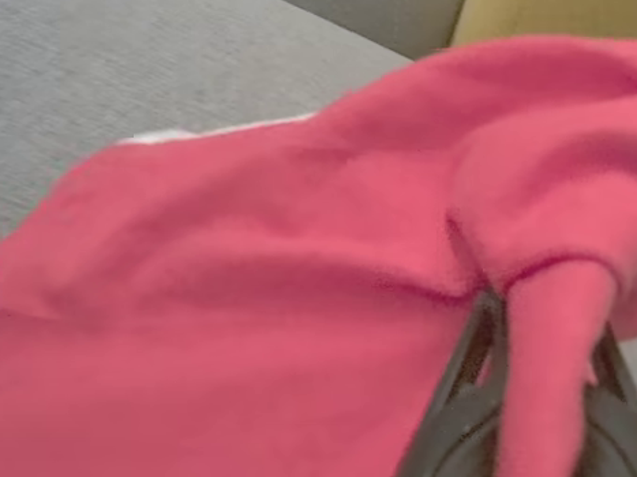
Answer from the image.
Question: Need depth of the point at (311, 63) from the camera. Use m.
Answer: I'd say 0.325m.

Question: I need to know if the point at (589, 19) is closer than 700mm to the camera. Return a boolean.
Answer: True

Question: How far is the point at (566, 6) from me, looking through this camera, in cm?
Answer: 38.9cm, roughly.

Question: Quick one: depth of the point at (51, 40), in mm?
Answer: 287mm or so.

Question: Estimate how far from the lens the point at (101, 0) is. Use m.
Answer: 0.312m from the camera.

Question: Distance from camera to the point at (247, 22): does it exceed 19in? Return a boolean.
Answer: False

